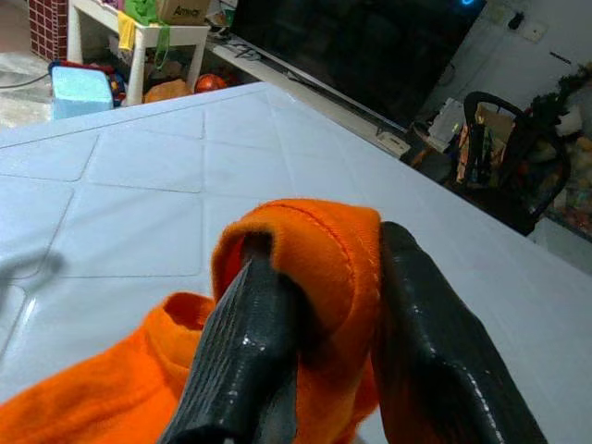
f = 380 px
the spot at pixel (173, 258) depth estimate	312 mm
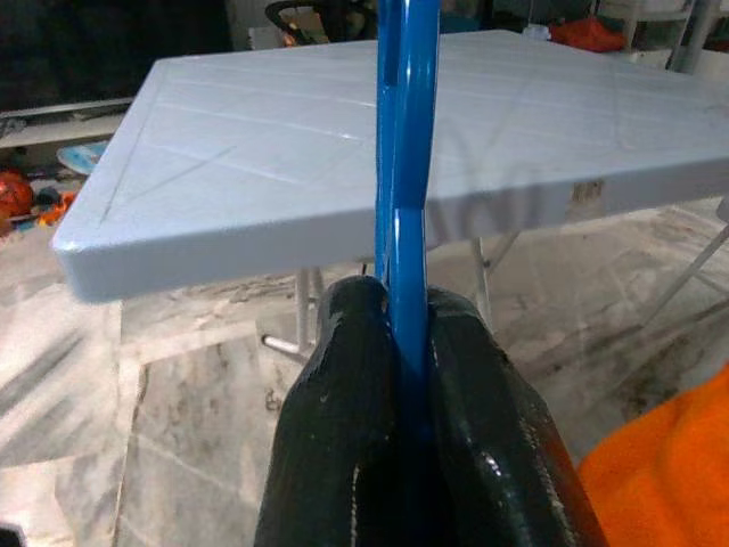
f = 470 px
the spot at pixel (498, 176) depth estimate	367 mm
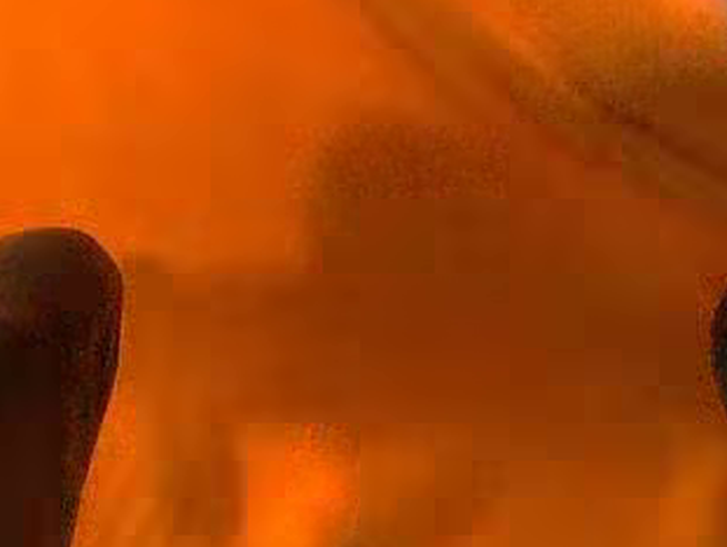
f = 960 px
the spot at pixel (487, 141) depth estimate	101 mm
